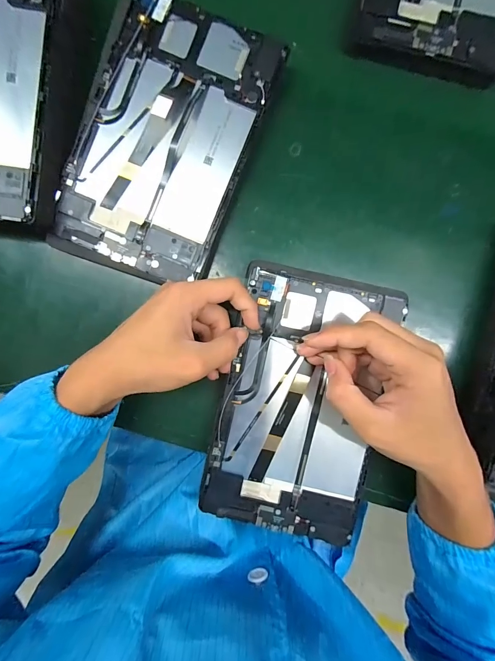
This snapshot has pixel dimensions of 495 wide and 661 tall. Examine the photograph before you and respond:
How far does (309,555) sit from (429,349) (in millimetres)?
240

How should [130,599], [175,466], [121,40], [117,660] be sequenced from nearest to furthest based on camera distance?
[117,660], [130,599], [121,40], [175,466]

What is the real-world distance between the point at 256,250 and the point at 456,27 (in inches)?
10.67

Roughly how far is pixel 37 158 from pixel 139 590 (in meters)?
0.358

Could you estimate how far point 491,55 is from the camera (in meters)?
0.296

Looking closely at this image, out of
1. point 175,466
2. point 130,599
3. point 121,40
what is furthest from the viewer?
point 175,466

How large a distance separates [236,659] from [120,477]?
0.310 m

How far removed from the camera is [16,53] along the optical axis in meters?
0.257

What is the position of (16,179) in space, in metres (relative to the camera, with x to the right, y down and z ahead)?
(-0.196, -0.128, 0.259)

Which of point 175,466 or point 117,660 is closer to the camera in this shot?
point 117,660

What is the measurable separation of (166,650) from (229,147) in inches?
15.76

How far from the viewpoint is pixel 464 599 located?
276 millimetres

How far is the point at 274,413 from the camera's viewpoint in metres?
0.310

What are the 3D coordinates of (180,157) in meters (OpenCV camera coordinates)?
(-0.063, -0.161, 0.291)

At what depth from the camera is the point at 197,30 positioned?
0.933 ft

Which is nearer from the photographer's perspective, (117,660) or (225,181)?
(117,660)

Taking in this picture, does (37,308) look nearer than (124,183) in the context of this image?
No

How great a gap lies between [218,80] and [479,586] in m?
0.484

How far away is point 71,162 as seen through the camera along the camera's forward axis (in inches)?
11.30

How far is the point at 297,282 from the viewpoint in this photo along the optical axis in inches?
11.93

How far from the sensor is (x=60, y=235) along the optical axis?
0.295m

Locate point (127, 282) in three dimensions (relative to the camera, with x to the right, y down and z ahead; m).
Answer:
(-0.125, -0.050, 0.326)

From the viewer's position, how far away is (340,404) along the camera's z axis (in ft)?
0.835
